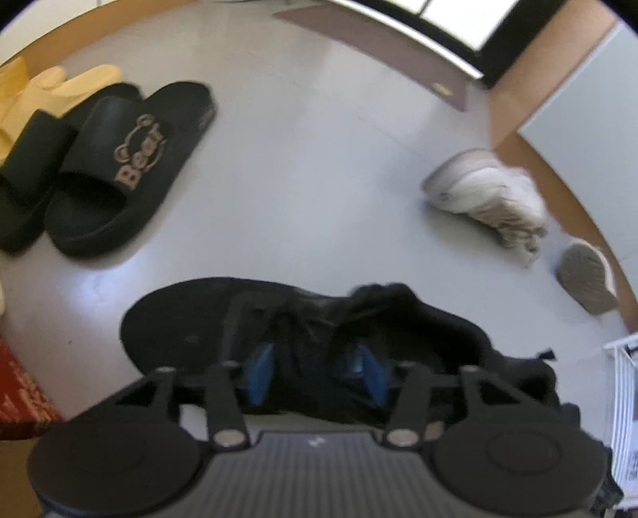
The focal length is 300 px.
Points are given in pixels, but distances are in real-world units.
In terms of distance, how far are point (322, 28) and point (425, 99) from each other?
36.4 centimetres

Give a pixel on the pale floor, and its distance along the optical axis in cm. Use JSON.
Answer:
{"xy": [299, 167], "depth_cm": 36.8}

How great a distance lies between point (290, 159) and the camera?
0.370 m

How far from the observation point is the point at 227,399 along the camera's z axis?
76mm

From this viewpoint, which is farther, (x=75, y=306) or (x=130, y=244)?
(x=130, y=244)

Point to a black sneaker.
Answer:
(191,323)

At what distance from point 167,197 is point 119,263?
9.5cm

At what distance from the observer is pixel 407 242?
37.7 centimetres

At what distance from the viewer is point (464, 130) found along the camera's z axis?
58.3 cm

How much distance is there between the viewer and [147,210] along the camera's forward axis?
0.275 metres

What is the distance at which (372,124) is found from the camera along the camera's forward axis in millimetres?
459

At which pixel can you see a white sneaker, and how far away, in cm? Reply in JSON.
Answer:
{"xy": [487, 195], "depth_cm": 34.1}

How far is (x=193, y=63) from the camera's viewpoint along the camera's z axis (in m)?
0.404

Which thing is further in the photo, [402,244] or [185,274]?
[402,244]

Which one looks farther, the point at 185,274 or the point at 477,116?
the point at 477,116

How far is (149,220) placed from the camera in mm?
283

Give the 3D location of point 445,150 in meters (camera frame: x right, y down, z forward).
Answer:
(0.252, -0.255, 0.504)

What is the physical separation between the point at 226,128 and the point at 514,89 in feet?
2.456

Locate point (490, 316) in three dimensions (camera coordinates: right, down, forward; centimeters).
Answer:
(25.4, 5.3, 37.9)

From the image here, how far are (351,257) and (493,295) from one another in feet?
0.799
